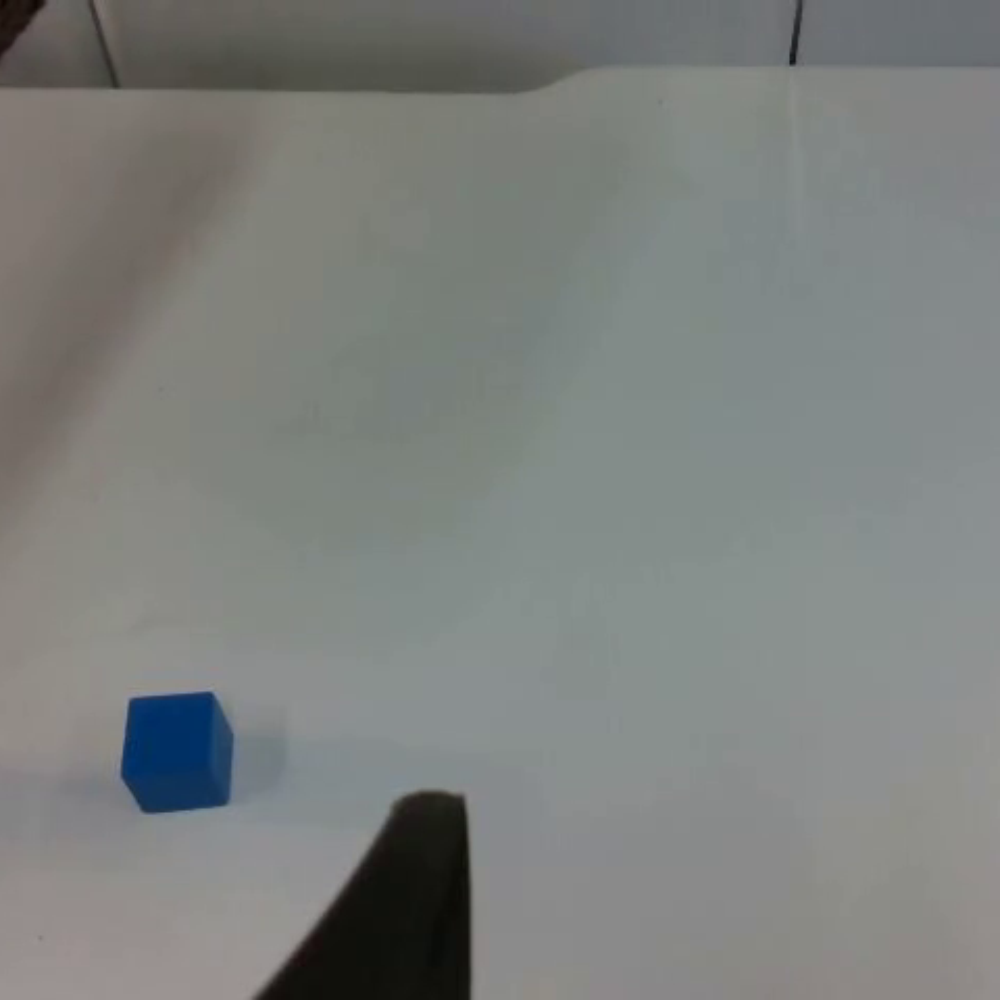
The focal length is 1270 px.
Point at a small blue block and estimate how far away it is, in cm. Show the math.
Location: (178, 734)
Edges: (177, 694), (177, 809)
Apparent span = 809 − 694 = 115 px
Actual span ≈ 3.8 cm
Depth = focal length × actual span ÷ apparent span = 1270 × 3.8 ÷ 115 = 42.0 cm
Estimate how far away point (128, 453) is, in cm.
54.3
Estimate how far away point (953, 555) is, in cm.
49.1
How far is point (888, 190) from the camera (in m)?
0.642
